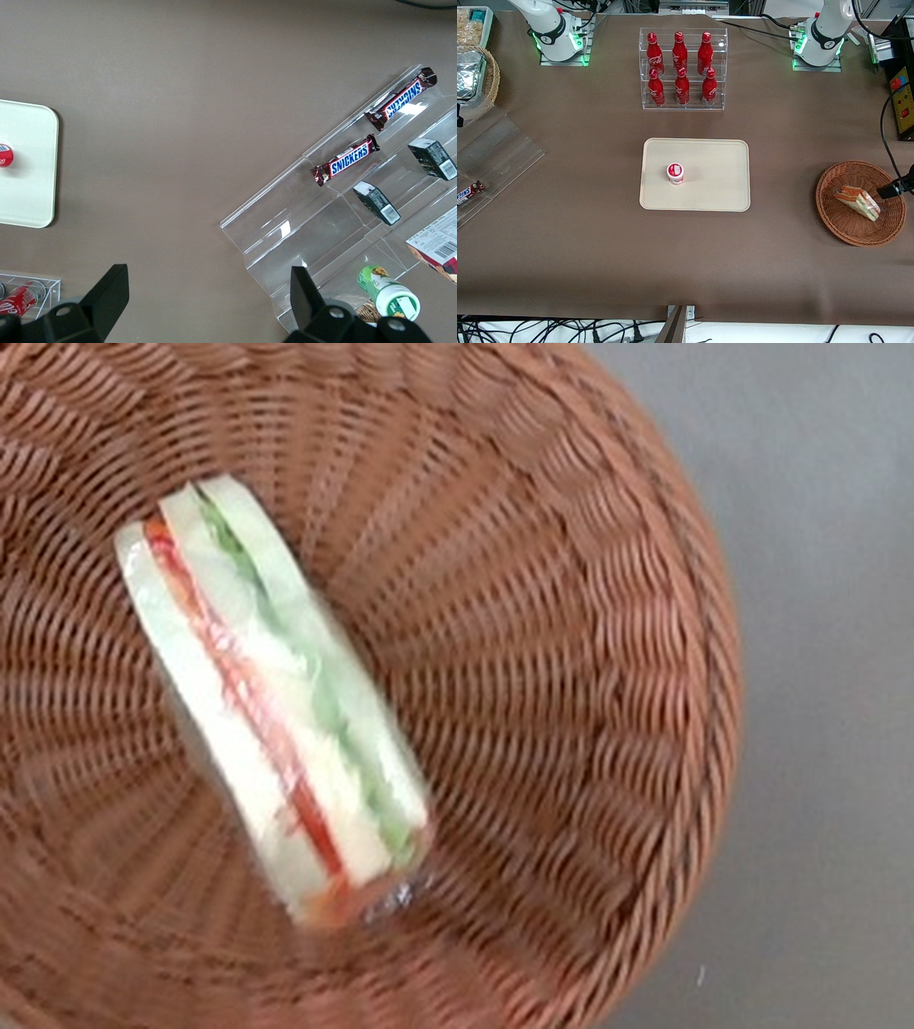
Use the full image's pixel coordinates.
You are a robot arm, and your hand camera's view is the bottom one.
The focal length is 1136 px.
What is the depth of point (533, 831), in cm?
40.8
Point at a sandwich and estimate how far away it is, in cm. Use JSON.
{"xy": [275, 703], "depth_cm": 31.9}
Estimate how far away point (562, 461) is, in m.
0.362
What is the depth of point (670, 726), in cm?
36.2
